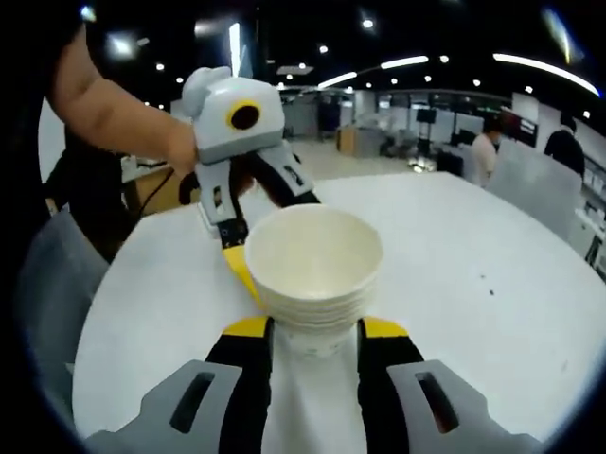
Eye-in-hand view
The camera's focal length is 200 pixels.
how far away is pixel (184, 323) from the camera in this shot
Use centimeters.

Looks like 17.2 cm.

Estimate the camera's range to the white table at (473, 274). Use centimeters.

Maybe 22.3 cm.

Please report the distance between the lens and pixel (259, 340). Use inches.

Its depth is about 3.1 in.

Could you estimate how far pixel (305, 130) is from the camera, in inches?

Its depth is about 221.5 in.

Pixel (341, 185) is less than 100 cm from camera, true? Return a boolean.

True

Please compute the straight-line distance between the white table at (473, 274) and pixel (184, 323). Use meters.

I'd say 0.386 m.

